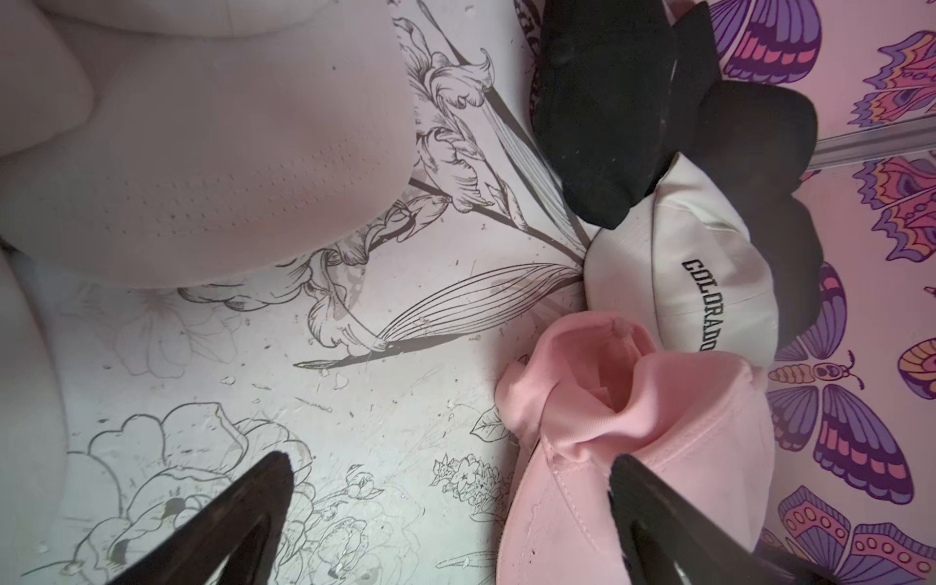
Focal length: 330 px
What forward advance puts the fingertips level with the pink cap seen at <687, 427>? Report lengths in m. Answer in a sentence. To be level with the pink cap seen at <687, 427>, the gripper must still advance 0.053 m.
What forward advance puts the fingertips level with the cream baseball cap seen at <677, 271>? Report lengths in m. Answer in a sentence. To be level with the cream baseball cap seen at <677, 271>, the gripper must still advance 0.204 m.
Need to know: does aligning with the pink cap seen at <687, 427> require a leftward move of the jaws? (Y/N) N
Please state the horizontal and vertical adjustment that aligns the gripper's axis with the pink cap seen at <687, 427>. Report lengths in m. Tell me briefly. You'd move 0.117 m to the right and 0.044 m down.
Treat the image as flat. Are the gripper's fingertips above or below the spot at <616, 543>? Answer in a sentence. The gripper's fingertips appear above the spot at <616, 543> in the image.
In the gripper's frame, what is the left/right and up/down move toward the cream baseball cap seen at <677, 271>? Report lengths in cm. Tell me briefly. You'd move 20.1 cm to the right and 3.3 cm down.
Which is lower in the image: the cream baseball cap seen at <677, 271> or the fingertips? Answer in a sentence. The fingertips are lower in the image.
